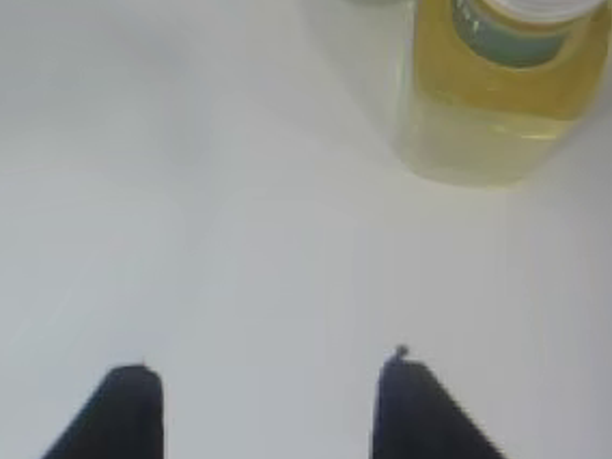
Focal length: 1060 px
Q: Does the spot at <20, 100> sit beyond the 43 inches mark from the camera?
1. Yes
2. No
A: 2
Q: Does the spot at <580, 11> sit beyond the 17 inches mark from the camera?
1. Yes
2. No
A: 2
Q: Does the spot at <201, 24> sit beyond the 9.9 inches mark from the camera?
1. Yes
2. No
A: 1
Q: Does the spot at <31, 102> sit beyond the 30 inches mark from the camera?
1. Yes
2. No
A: 2
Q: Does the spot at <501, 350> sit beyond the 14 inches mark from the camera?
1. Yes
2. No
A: 1
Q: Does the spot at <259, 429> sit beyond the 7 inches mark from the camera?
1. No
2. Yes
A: 2
